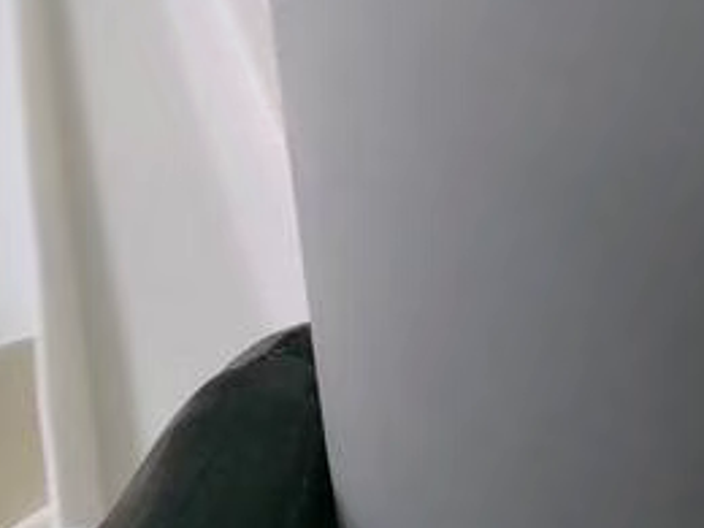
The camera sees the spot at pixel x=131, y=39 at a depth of 30 cm.
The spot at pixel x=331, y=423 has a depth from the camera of 7 cm.
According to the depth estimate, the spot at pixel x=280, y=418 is 7 cm from the camera.
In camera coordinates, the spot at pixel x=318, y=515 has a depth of 7 cm.
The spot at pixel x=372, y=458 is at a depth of 6 cm.
